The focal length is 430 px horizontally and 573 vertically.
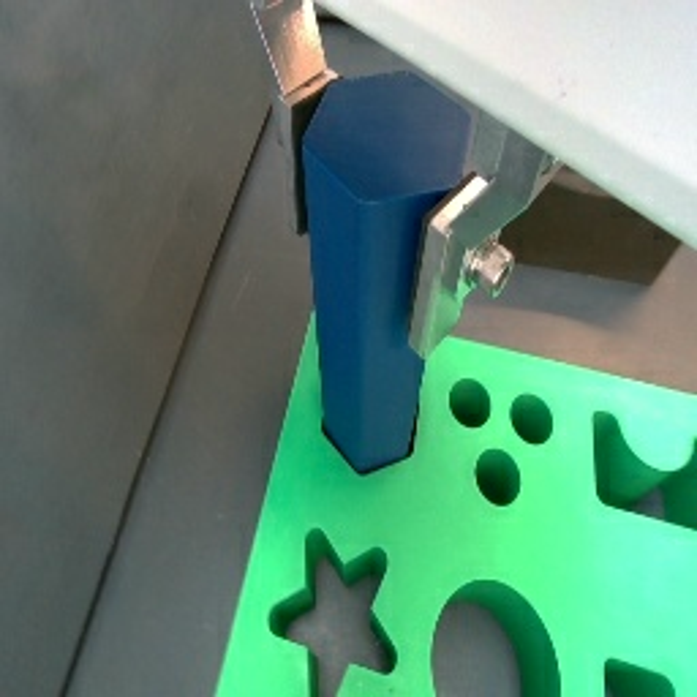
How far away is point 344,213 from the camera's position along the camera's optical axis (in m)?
0.123

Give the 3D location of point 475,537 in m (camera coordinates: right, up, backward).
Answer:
(0.062, -0.064, -0.194)

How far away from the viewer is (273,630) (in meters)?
0.189

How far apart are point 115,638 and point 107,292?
0.147 m

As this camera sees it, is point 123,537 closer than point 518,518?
No

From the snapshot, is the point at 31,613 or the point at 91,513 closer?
the point at 31,613

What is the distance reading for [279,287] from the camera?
0.317m

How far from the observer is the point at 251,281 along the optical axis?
0.320 m

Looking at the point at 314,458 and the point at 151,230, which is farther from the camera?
the point at 151,230

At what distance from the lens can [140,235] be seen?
0.279 meters

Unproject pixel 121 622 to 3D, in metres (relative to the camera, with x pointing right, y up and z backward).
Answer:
(-0.119, -0.110, -0.229)

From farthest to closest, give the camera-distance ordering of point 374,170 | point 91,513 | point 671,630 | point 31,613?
point 91,513 > point 31,613 > point 671,630 > point 374,170

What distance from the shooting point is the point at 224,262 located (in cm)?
32.7

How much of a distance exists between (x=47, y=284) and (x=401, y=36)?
232 mm

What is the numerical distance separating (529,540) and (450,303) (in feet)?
0.374

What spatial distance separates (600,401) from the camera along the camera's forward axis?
22.0 centimetres

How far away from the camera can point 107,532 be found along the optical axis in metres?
0.238

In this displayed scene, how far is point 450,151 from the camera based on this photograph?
0.125 metres

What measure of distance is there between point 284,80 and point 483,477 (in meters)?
0.176

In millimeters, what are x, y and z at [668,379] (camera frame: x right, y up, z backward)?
(217, -14, -280)

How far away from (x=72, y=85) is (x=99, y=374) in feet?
0.448

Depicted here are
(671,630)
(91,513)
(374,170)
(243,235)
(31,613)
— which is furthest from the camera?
(243,235)

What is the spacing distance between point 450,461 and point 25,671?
8.59 inches
